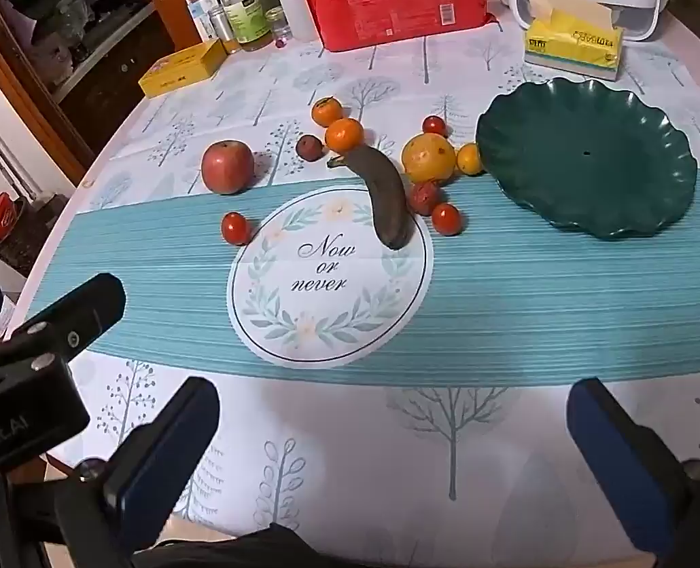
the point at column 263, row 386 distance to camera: 342 millimetres
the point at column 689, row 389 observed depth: 231 millimetres
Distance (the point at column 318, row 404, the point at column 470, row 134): 332 millimetres
